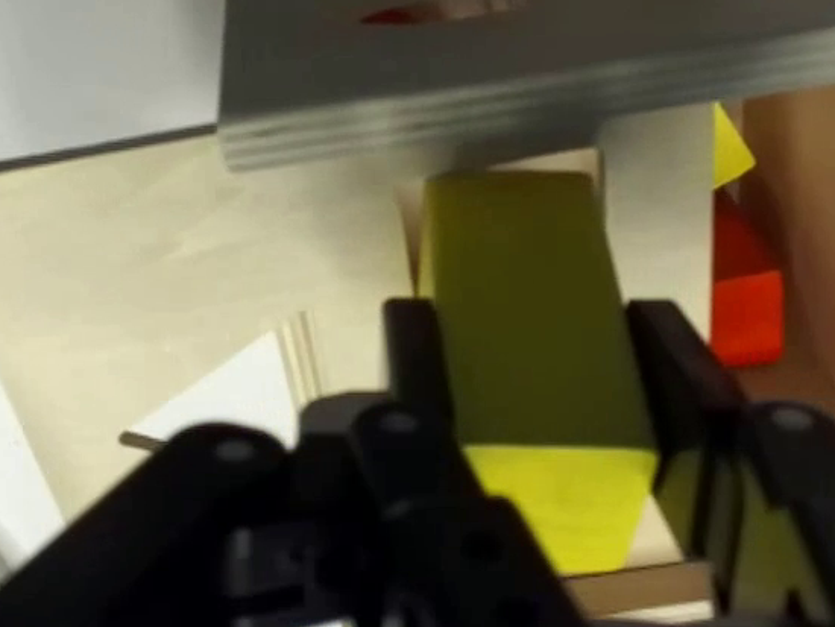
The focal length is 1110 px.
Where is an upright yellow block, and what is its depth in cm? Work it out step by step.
Pixel: (533, 302)
Endpoints: (492, 170), (581, 576)
Apparent size = √((581 - 492)² + (576 - 170)²) = 416 px
Physical size ≈ 6.4 cm
Distance = focal length · physical size / apparent size = 1110 · 6.4 / 416 = 17.1 cm
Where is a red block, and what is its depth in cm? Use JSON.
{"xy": [747, 302], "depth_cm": 28.3}
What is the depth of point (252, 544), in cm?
11.4
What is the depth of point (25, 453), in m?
0.401
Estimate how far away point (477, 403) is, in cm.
14.8
